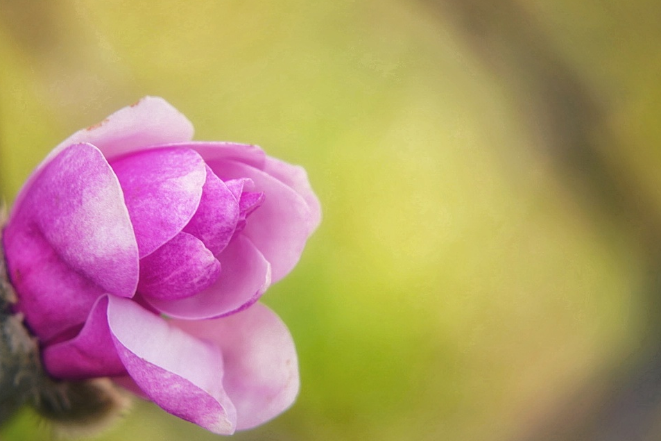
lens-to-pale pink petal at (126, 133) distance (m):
0.13
